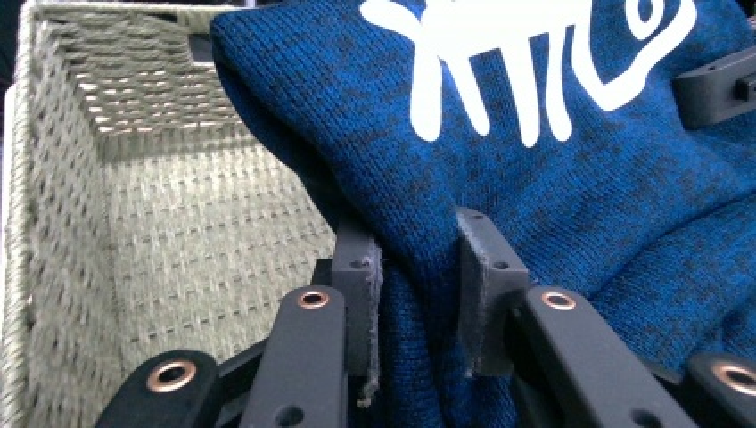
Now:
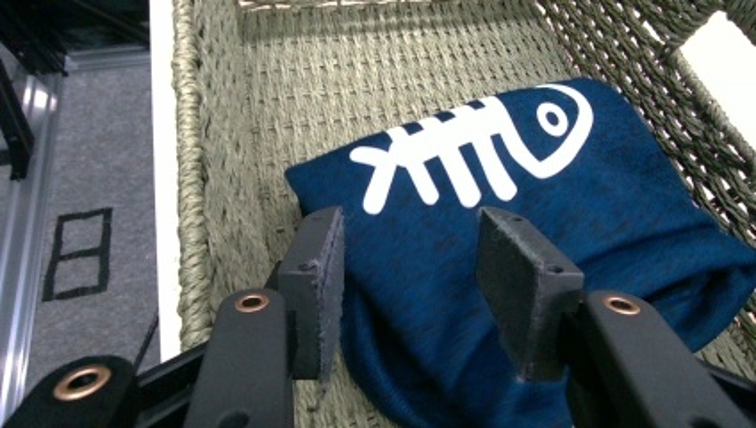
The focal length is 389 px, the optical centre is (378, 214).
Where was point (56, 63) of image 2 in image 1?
out of view
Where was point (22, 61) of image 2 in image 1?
out of view
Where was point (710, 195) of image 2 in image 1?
hidden
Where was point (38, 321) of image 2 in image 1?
out of view
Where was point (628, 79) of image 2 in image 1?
hidden
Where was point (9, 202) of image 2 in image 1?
out of view
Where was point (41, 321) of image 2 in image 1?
out of view
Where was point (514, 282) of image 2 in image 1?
on the gripper
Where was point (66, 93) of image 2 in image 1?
out of view
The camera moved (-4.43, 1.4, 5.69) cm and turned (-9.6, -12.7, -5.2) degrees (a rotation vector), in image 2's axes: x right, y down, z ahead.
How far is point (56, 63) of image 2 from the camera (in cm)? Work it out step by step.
In image 1: out of view, so can't triangulate
Estimated depth ~ 103.3 cm
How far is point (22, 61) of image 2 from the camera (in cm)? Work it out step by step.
In image 1: out of view, so can't triangulate
Estimated depth ~ 98.5 cm
